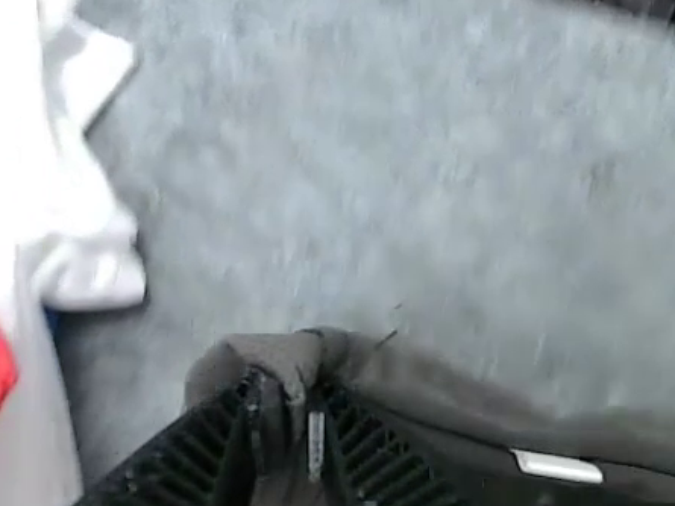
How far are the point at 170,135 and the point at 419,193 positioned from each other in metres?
0.084

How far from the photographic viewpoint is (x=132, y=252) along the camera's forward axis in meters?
0.211

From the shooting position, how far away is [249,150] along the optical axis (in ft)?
0.750

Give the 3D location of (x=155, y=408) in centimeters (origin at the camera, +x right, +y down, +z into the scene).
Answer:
(-5.5, 4.7, 20.5)

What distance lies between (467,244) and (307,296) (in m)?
0.055

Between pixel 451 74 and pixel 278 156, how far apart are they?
0.067 meters

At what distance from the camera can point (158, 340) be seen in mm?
211

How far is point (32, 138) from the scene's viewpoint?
7.99 inches

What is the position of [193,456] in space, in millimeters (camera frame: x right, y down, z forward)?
(-22, 31, 104)

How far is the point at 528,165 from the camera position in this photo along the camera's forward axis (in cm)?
23.5

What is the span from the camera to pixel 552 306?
8.79 inches

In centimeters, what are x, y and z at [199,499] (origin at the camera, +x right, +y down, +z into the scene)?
(-1.9, 3.4, 9.4)

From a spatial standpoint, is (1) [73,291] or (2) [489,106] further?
(2) [489,106]

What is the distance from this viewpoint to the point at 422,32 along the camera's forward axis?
0.246m

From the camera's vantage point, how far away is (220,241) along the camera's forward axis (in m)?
0.220

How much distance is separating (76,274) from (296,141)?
0.082 m

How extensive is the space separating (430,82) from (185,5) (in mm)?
89

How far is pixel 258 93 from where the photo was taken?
0.769 feet

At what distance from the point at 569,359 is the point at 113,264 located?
0.144 meters
